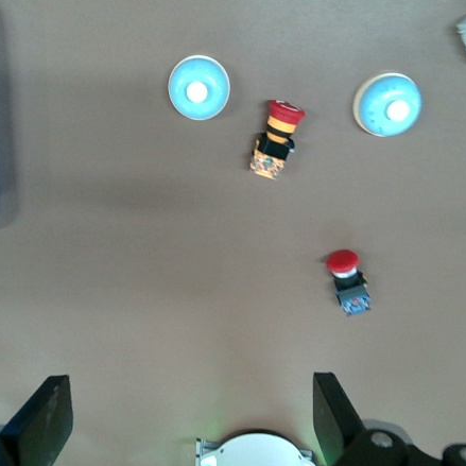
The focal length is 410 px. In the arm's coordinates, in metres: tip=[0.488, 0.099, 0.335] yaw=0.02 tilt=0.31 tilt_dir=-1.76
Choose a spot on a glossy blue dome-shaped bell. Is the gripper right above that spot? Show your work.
Glossy blue dome-shaped bell: pixel (387, 103)
Spot straight below the gripper: (224, 166)
Gap right in the picture ≈ 0.161 m
Gap up in the picture ≈ 0.073 m
Picture right, in the arm's axes = (cos(yaw), sin(yaw)) = (cos(0.02), sin(0.02)) = (1.000, 0.020)
Picture up, in the arm's axes = (-sin(yaw), cos(yaw)) = (-0.020, 1.000)
Move = gap right × picture right + gap up × picture up = 0.161 × (1.000, 0.020) + 0.073 × (-0.020, 1.000) = (0.160, 0.076) m
Goal = tip + move = (0.488, 0.099) + (0.160, 0.076) = (0.648, 0.175) m
Distance to move = √(0.160² + 0.076²) = 0.177 m
Lined up (within 0.02 m)? 0.177 ≥ 0.02, so no
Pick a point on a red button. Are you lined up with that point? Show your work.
Red button: pixel (342, 261)
Spot straight below the gripper: (224, 166)
Gap right in the picture ≈ 0.141 m
Gap up in the picture ≈ -0.111 m
Picture right, in the arm's axes = (cos(yaw), sin(yaw)) = (cos(0.02), sin(0.02)) = (1.000, 0.020)
Picture up, in the arm's axes = (-sin(yaw), cos(yaw)) = (-0.020, 1.000)
Move = gap right × picture right + gap up × picture up = 0.141 × (1.000, 0.020) + (-0.111) × (-0.020, 1.000) = (0.143, -0.108) m
Goal = tip + move = (0.488, 0.099) + (0.143, -0.108) = (0.631, -0.009) m
Distance to move = √(0.143² + (-0.108)²) = 0.179 m
Lined up (within 0.02 m)? 0.179 ≥ 0.02, so no
